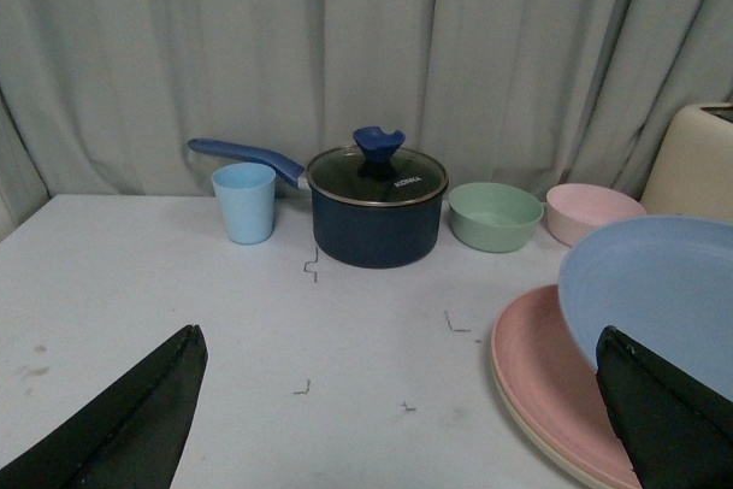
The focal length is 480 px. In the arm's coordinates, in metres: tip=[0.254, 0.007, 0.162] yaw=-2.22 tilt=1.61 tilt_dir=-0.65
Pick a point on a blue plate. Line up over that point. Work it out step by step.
Blue plate: at (661, 295)
Going straight down, the gripper lands: below the picture
Error right in the picture ~ 0.244 m
Error up in the picture ~ 0.224 m
Picture right, in the arm's axes = (cos(yaw), sin(yaw)) = (cos(-2.22), sin(-2.22)) = (-0.605, -0.797)
Picture up, in the arm's axes = (-sin(yaw), cos(yaw)) = (0.797, -0.605)
Move = error right * picture right + error up * picture up = 0.244 * (-0.605, -0.797) + 0.224 * (0.797, -0.605) = (0.031, -0.330) m
Target = tip + move = (0.254, 0.007) + (0.031, -0.330) = (0.285, -0.323) m
Distance to move = sqrt(0.031**2 + (-0.330)**2) = 0.331 m
Lined up before the move (within 0.02 m)? 0.331 >= 0.02, so no
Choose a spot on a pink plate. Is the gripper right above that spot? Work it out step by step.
Pink plate: at (542, 353)
Going straight down, the gripper lands: below the picture
Error right in the picture ~ 0.177 m
Error up in the picture ~ 0.248 m
Picture right, in the arm's axes = (cos(yaw), sin(yaw)) = (cos(-2.22), sin(-2.22)) = (-0.605, -0.797)
Picture up, in the arm's axes = (-sin(yaw), cos(yaw)) = (0.797, -0.605)
Move = error right * picture right + error up * picture up = 0.177 * (-0.605, -0.797) + 0.248 * (0.797, -0.605) = (0.091, -0.291) m
Target = tip + move = (0.254, 0.007) + (0.091, -0.291) = (0.345, -0.284) m
Distance to move = sqrt(0.091**2 + (-0.291)**2) = 0.305 m
Lined up (within 0.02 m)? 0.305 >= 0.02, so no
